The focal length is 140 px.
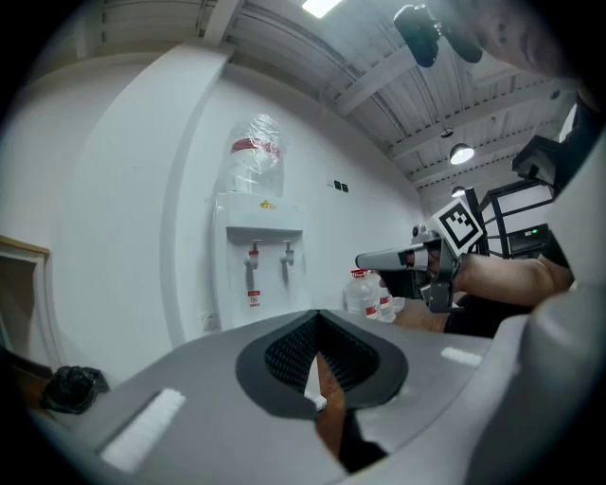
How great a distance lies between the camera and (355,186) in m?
1.71

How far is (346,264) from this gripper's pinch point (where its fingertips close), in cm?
124.3

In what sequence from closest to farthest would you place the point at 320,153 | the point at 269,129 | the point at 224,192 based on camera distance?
the point at 224,192
the point at 269,129
the point at 320,153

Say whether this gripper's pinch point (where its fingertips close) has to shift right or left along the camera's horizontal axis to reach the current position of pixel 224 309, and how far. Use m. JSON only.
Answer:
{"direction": "left", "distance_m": 0.204}

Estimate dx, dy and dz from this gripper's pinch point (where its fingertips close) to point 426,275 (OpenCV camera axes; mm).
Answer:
(182, 0, 73)

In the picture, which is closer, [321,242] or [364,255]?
[364,255]

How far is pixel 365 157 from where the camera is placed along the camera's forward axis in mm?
2161

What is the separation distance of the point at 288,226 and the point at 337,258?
88.0 cm

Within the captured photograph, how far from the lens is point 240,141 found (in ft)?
1.53

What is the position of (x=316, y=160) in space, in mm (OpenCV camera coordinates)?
(110, -823, 1340)

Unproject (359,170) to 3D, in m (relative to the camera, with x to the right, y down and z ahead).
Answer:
(0.775, -1.036, 1.881)

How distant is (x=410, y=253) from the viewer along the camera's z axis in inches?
6.95

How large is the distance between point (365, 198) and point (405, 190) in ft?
9.21

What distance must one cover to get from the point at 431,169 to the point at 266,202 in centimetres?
604.0

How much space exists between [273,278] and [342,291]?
929mm

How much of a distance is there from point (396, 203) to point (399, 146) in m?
1.77

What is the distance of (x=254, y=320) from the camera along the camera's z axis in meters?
0.36

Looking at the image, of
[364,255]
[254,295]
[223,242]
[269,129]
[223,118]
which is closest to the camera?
[364,255]

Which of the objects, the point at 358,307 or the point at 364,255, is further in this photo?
the point at 358,307

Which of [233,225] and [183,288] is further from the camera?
[183,288]

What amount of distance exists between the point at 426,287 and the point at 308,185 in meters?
1.18

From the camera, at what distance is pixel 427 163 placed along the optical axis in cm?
360.5

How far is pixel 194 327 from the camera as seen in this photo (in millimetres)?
527

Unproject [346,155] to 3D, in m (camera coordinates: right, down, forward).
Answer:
(0.546, -1.163, 1.737)

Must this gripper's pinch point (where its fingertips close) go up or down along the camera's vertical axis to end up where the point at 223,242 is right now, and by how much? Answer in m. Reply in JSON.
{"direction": "up", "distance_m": 0.049}

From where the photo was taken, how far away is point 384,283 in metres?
0.23

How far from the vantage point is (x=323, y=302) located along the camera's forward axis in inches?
40.95
